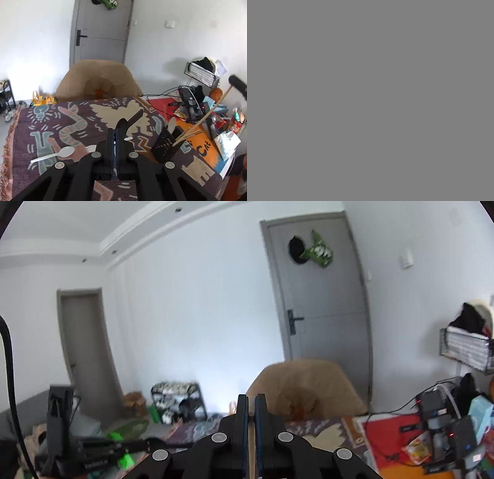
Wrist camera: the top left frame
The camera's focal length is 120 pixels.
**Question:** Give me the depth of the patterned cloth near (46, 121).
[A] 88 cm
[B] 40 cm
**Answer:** [B]

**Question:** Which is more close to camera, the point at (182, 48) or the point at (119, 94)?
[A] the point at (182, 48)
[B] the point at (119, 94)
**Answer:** [B]

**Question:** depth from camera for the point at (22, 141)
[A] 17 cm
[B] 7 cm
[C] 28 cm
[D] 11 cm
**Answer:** [C]

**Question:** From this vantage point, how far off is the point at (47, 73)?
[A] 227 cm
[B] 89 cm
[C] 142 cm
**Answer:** [C]

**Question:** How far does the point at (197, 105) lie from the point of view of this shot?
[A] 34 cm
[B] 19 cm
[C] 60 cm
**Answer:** [C]

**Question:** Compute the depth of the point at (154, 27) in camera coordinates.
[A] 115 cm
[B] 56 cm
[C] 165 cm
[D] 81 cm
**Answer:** [A]

